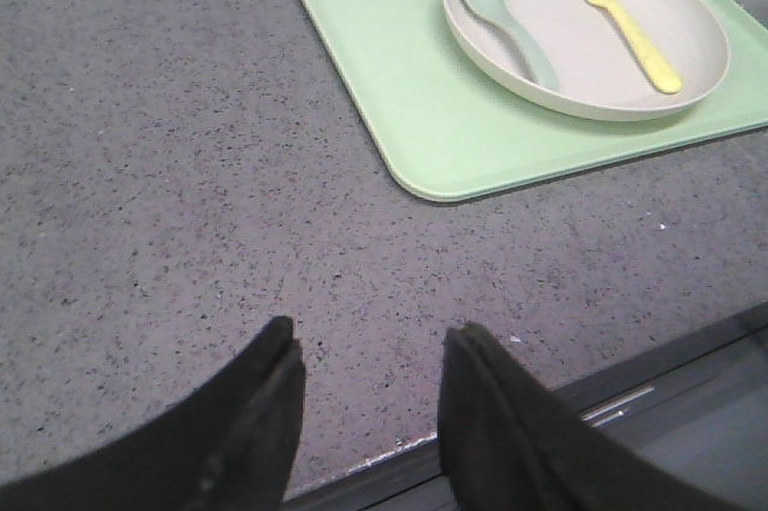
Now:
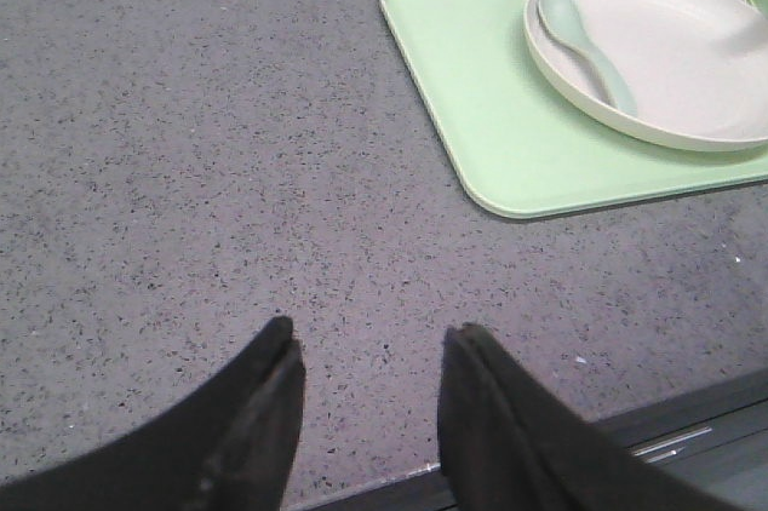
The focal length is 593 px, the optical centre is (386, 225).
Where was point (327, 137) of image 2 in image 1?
[247, 130]
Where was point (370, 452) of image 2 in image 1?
[307, 452]
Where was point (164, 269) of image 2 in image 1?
[78, 283]
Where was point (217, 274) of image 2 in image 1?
[136, 283]
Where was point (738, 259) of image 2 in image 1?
[662, 226]
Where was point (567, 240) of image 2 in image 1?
[497, 219]
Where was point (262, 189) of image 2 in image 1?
[180, 190]
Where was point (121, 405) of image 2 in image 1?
[40, 429]
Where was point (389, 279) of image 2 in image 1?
[320, 273]
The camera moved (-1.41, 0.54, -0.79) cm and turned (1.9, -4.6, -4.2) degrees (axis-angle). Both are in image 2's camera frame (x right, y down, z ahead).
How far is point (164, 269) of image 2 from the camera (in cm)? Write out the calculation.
In image 1: (78, 283)
Lens distortion: small
With the camera's turn undone = (78, 283) rotated by (-1.9, 4.6, 4.2) degrees = (131, 280)
Parallax in x = 131 − 164 = -33 px
Pixels from centre = 131 − 386 = -255 px
Depth = (focal length × move right − pixels from centre × move ahead) / parallax = (593 × (-1.41) − (-255) × (-0.79)) / (-33) = (-836.13 − 201.45) / (-33) = -1037.58 / (-33) = 31.4 cm
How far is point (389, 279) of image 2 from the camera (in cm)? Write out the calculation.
In image 1: (320, 273)
Lens distortion: small
With the camera's turn undone = (320, 273) rotated by (-1.9, 4.6, 4.2) degrees = (364, 289)
Parallax in x = 364 − 389 = -25 px
Pixels from centre = 364 − 386 = -22 px
Depth = (focal length × move right − pixels from centre × move ahead) / parallax = (593 × (-1.41) − (-22) × (-0.79)) / (-25) = (-836.13 − 17.38) / (-25) = -853.51 / (-25) = 34.1 cm
